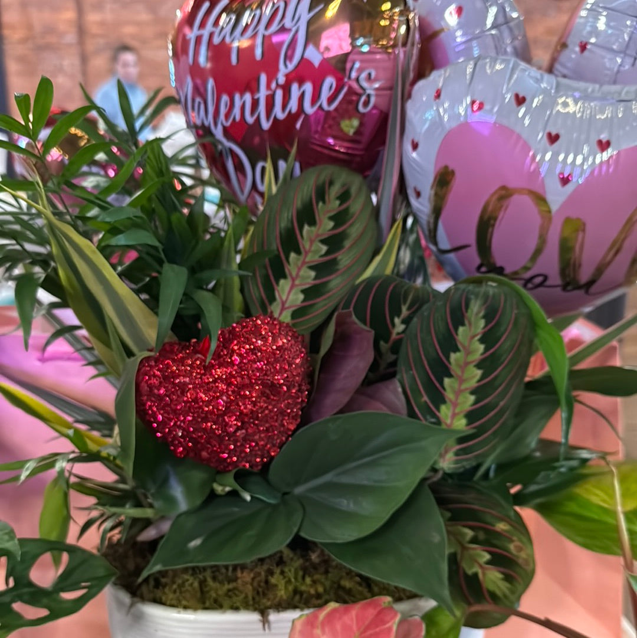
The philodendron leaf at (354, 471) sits 480 millimeters from the camera.
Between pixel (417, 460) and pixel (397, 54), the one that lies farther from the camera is pixel (397, 54).
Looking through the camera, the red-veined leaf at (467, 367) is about 469 millimeters away.
